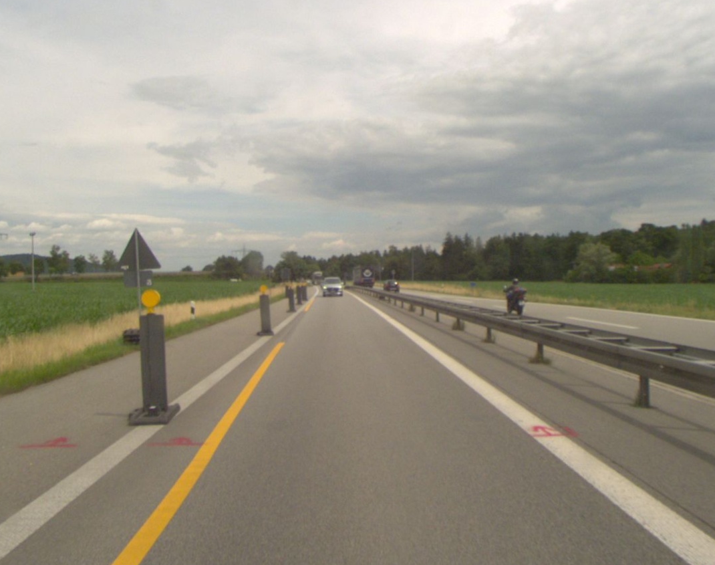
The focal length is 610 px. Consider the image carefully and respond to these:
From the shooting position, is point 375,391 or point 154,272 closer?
point 375,391

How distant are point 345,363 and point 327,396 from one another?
3.37m

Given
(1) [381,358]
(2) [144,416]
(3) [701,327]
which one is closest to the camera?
(2) [144,416]

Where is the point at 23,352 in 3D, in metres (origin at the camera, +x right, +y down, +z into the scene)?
(-14.75, 3.04, 26.11)

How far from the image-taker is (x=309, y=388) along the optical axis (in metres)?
9.46

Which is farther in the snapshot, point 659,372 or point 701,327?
point 701,327

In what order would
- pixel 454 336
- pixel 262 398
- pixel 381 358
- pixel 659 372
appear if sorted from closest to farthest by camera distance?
1. pixel 659 372
2. pixel 262 398
3. pixel 381 358
4. pixel 454 336

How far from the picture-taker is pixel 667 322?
23.3m

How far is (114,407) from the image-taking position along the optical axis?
821 centimetres

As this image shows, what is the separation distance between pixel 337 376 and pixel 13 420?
501 cm

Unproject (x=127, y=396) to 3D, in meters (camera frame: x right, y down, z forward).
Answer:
(-3.54, 1.73, 9.13)

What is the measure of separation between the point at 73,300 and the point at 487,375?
60.6 m

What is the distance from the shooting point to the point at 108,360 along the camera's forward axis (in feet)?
40.8

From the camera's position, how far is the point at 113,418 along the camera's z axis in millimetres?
7516

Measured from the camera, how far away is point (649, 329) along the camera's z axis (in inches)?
804

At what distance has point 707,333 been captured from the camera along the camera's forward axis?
1911cm

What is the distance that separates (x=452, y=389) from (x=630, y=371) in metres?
2.57

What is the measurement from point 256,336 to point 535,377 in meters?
9.91

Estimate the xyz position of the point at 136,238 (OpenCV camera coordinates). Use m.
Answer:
(-5.70, -1.13, 15.33)

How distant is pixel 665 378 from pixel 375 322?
16822 millimetres

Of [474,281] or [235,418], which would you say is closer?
[235,418]

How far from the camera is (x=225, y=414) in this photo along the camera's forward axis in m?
7.65

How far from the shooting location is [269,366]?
11.9m
